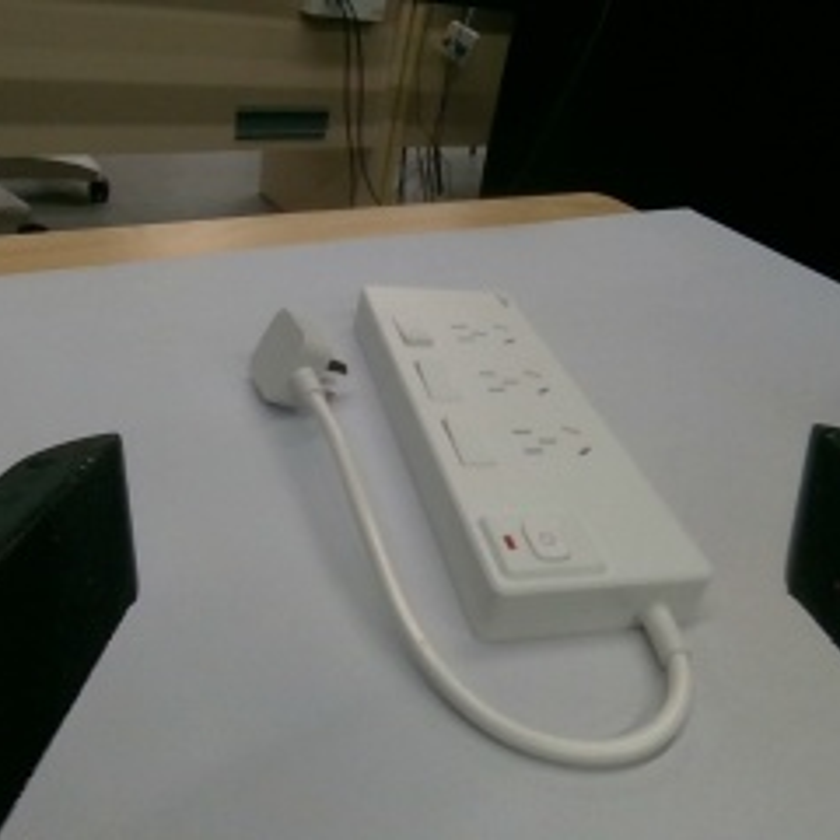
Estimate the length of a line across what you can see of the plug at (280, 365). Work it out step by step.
Actual size ≈ 3.8 cm
Edge pixels: (257, 384), (321, 335)
Size in the image = √((321 − 257)² + (384 − 335)²) = 81 px
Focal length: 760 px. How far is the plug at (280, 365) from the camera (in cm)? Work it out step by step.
Distance = focal length × actual size / size in the image = 760 × 3.8 / 81 = 35.7 cm
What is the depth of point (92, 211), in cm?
200.1
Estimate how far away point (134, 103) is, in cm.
140.5
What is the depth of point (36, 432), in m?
0.305
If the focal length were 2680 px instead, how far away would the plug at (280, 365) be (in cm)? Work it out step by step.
Distance = focal length × actual size / size in the image = 2680 × 3.8 / 81 = 125.7 cm
